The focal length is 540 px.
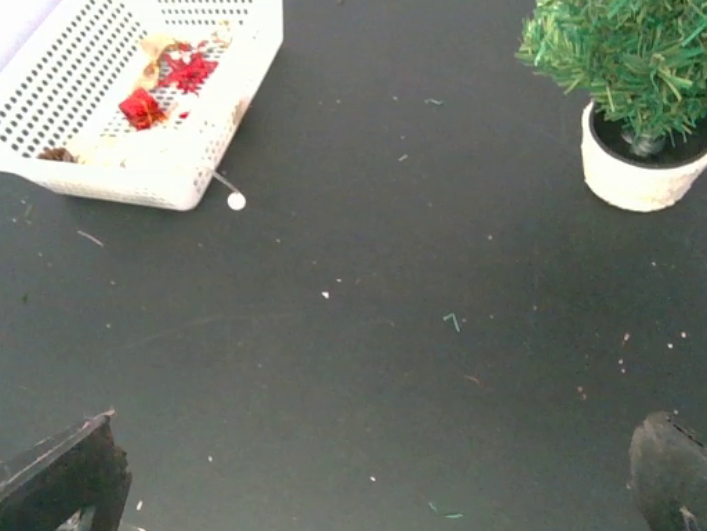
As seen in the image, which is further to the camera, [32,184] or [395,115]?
[32,184]

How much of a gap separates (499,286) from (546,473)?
0.149 m

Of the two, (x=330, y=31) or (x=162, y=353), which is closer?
(x=162, y=353)

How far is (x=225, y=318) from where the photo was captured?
0.489 m

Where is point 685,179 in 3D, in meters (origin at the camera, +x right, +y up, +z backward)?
(0.258, 0.067, -0.411)

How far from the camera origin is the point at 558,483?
1.208ft

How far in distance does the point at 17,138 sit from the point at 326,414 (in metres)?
0.451

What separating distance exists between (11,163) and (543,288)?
1.589ft

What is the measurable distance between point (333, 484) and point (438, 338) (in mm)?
138

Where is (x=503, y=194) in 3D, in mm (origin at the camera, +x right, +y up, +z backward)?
(139, 66, -496)

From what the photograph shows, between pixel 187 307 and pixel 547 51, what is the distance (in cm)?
36.8

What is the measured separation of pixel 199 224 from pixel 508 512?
0.383m

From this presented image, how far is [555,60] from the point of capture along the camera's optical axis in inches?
13.49

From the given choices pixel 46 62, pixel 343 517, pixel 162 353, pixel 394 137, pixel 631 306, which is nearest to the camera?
pixel 343 517

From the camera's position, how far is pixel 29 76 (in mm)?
590

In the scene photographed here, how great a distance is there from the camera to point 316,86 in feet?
2.039

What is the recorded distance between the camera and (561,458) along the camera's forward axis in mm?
376

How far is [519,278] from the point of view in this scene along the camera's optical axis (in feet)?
1.477

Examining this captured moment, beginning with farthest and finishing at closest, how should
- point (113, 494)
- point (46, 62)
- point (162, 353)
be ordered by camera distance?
point (46, 62) → point (162, 353) → point (113, 494)

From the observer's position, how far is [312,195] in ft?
1.773

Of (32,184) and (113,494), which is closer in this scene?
(113,494)

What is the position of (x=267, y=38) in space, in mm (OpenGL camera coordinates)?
(-96, 254, -598)

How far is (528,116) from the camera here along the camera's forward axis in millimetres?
536
